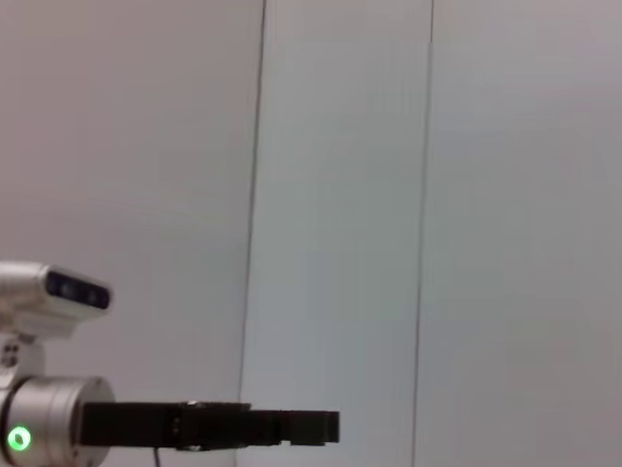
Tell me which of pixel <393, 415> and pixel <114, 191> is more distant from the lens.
pixel <114, 191>
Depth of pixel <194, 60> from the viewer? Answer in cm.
96.3 centimetres
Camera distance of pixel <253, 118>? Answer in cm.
100.8 centimetres
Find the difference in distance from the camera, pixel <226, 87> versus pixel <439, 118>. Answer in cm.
28.9 centimetres
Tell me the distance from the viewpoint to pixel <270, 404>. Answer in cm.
88.8 centimetres
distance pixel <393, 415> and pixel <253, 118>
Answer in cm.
51.4 centimetres
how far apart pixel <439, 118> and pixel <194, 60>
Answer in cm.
42.5 centimetres
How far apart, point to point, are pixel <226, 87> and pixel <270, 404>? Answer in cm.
46.7 centimetres
